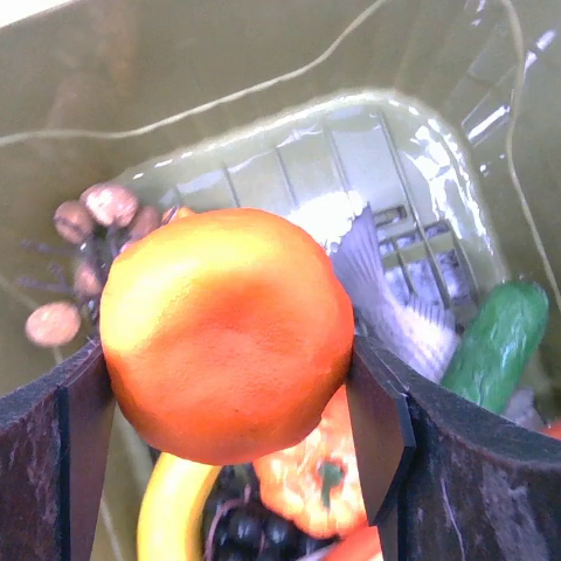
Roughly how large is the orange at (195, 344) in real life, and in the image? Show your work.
Actual size ≈ 6.2 cm
Endpoints: (107, 367), (349, 304)
Apparent size = √((349 − 107)² + (367 − 304)²) = 250 px
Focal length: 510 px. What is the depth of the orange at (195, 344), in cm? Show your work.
Depth = focal length × actual size / apparent size = 510 × 6.2 / 250 = 12.6 cm
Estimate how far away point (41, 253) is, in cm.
26.9
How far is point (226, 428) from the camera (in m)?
0.120
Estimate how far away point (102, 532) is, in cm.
25.5
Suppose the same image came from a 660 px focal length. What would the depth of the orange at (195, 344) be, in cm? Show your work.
Depth = focal length × actual size / apparent size = 660 × 6.2 / 250 = 16.4 cm
